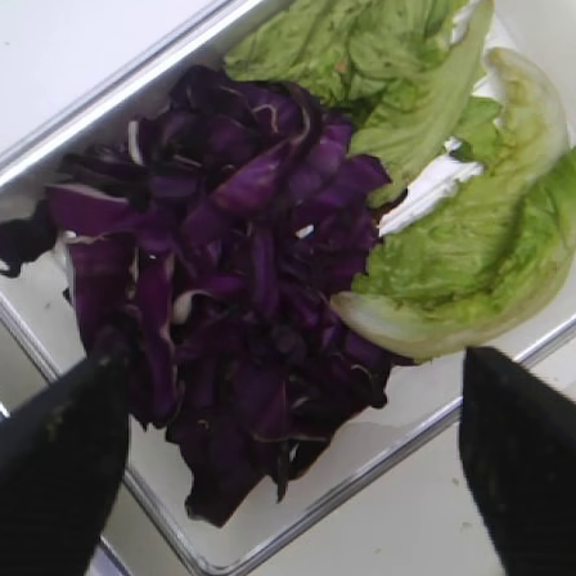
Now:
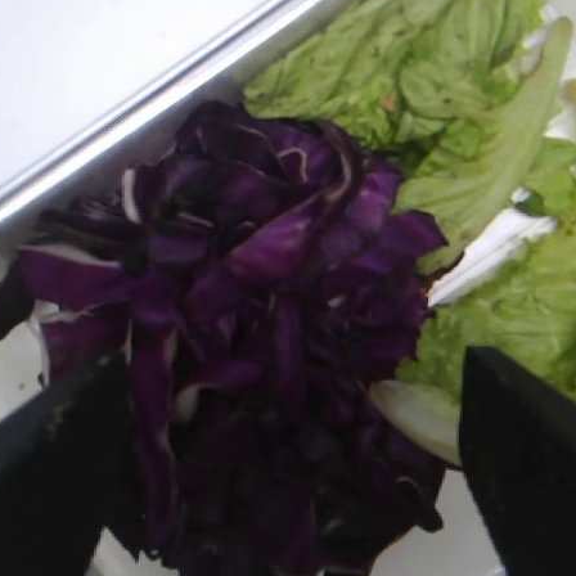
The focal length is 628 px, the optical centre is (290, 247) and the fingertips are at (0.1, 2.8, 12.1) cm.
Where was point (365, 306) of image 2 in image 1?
[327, 236]
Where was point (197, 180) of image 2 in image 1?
[188, 129]
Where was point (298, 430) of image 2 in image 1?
[271, 327]
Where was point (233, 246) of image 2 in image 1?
[218, 184]
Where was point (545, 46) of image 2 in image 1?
[471, 21]
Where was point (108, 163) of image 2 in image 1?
[116, 116]
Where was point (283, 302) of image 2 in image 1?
[259, 230]
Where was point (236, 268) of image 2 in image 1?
[221, 202]
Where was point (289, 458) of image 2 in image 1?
[265, 349]
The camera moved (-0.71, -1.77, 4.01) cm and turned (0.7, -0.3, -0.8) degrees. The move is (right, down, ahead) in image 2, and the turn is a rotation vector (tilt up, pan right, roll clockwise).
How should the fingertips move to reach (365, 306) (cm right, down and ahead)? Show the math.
Same point in image 1: (327, 236)
Lens distortion: small
Without the rotation = (327, 236) rotated by (-0.7, 0.3, 0.8) degrees = (330, 244)
Parallax in y = 244 − 306 = -62 px
Pixels from centre = 244 − 247 = -3 px
Depth = (focal length × move down − pixels from centre × move ahead) / parallax = (628 × (-1.77) − (-3) × 4.01) / (-62) = (-1111.56 − (-12.03)) / (-62) = -1099.53 / (-62) = 17.7 cm
Right of the camera = (x − centre x) × depth / focal length = (365 − 290) × 17.7 / 628 = 2.1 cm
Down from the camera = (y − centre y) × depth / focal length = (306 − 247) × 17.7 / 628 = 1.7 cm
From the fingertips = (right, down, depth) − fingertips = (2.1, 1.7, 17.7) − (0.1, 2.8, 12.1) = (2.0, -1.1, 5.6) cm
Between the fingers? no
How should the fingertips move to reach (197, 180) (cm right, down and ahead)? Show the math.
Same point in image 1: (188, 129)
Lens distortion: small
Without the rotation = (188, 129) rotated by (-0.7, 0.3, 0.8) degrees = (193, 136)
Parallax in y = 136 − 180 = -44 px
Pixels from centre = 136 − 247 = -111 px
Depth = (focal length × move down − pixels from centre × move ahead) / parallax = (628 × (-1.77) − (-111) × 4.01) / (-44) = (-1111.56 − (-445.11)) / (-44) = -666.45 / (-44) = 15.1 cm
Right of the camera = (x − centre x) × depth / focal length = (197 − 290) × 15.1 / 628 = -2.2 cm
Down from the camera = (y − centre y) × depth / focal length = (180 − 247) × 15.1 / 628 = -1.6 cm
From the fingertips = (right, down, depth) − fingertips = (-2.2, -1.6, 15.1) − (0.1, 2.8, 12.1) = (-2.3, -4.4, 3.0) cm
Between the fingers? no
